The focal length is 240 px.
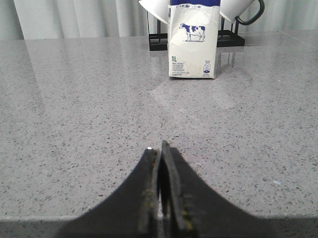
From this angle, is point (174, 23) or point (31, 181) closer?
point (31, 181)

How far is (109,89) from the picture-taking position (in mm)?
375

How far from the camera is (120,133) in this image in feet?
0.869

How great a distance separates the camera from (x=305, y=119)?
277mm

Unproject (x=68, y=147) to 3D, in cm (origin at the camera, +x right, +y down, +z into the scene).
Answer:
(-9.0, 3.9, 24.6)

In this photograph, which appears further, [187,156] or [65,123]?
[65,123]

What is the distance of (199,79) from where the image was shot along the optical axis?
0.397 metres

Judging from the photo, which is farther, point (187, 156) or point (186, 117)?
point (186, 117)

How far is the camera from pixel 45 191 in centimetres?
19.5

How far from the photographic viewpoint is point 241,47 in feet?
1.858

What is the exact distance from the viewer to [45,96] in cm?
36.1

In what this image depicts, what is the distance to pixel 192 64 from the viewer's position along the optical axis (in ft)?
1.251

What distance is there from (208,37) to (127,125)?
18.3 centimetres

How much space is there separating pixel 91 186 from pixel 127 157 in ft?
0.142

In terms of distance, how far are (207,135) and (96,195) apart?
125 mm

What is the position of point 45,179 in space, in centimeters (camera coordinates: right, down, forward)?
(-9.5, 5.9, 20.7)

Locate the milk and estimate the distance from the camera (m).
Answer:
(192, 42), 0.366 m

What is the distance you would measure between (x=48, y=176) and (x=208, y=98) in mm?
217
